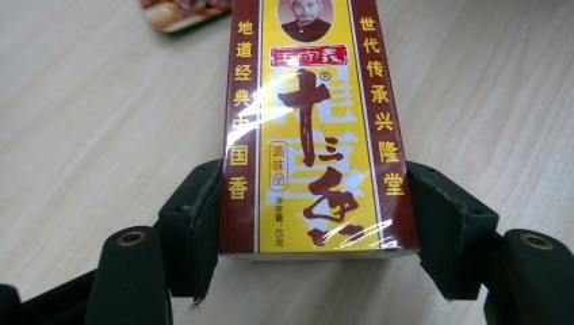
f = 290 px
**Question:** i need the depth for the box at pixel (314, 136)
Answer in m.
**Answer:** I'd say 0.086 m.

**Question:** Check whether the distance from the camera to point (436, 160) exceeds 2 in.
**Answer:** yes

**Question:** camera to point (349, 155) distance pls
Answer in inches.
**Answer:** It's about 3.3 in away.

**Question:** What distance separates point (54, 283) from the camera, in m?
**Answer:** Roughly 0.120 m.

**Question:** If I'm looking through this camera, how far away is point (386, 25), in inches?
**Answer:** It's roughly 6.0 in from the lens.

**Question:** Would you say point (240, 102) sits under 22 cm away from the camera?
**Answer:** yes

